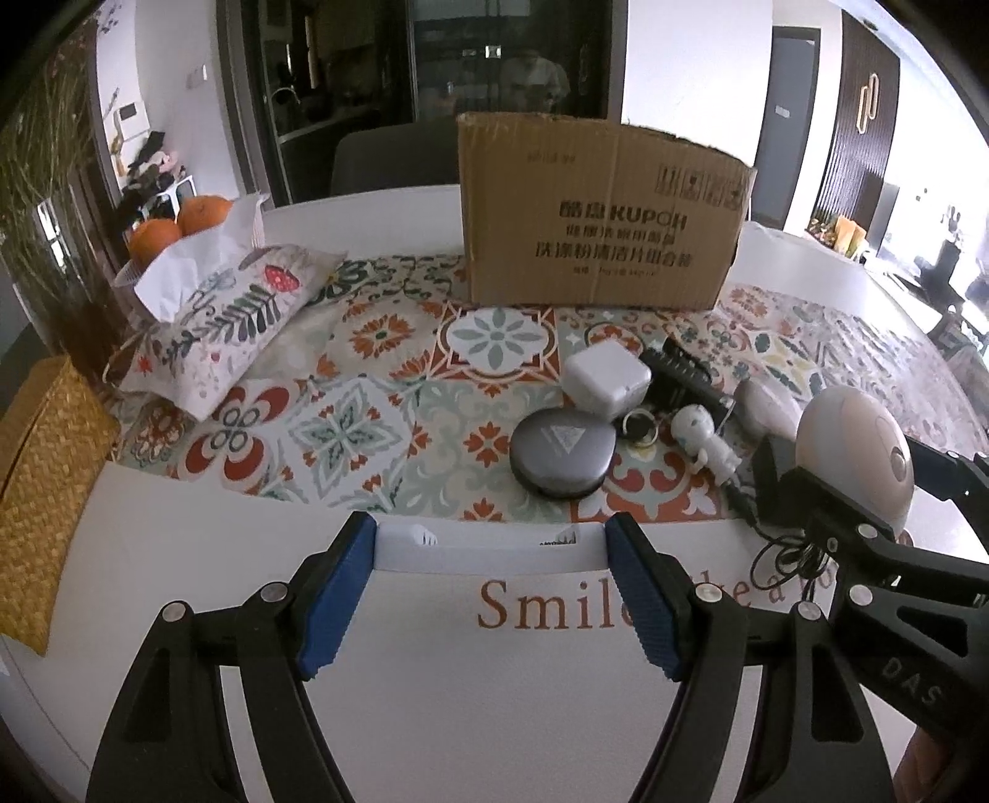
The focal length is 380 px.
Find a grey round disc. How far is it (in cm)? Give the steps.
Pixel: (561, 449)
Edges: (512, 436), (609, 468)
Size in the image = sqrt((609 - 512)^2 + (468 - 436)^2) = 102 px
Physical size ≈ 5.3 cm
Distance = focal length * physical size / size in the image = 380 * 5.3 / 102 = 19.7 cm
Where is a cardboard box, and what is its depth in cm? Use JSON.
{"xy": [575, 210], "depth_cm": 24.1}
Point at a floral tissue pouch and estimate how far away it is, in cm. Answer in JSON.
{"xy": [190, 361], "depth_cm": 20.7}
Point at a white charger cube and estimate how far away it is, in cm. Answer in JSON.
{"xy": [606, 380], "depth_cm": 21.7}
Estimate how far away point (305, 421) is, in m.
0.237
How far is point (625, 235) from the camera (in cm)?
25.5
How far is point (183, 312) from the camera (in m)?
0.221
